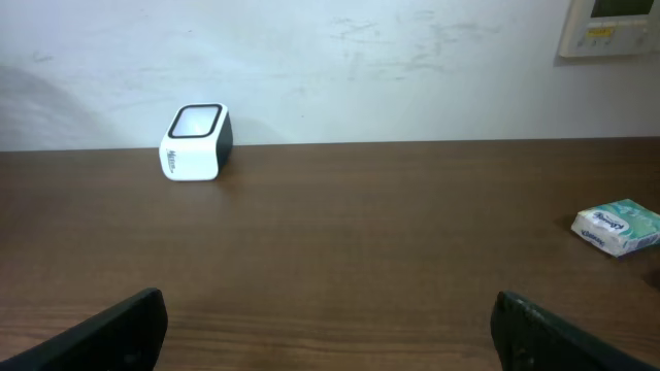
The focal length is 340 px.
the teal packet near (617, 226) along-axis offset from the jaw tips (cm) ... 22.1
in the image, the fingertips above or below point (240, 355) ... above
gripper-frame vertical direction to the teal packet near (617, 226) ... down
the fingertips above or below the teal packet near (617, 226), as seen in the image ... below
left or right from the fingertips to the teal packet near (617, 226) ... right
